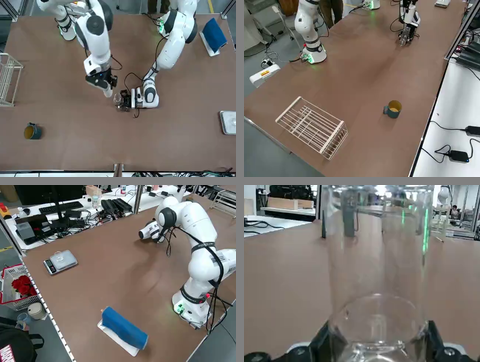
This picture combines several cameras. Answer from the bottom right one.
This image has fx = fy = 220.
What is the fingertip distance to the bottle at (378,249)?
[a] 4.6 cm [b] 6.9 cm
b

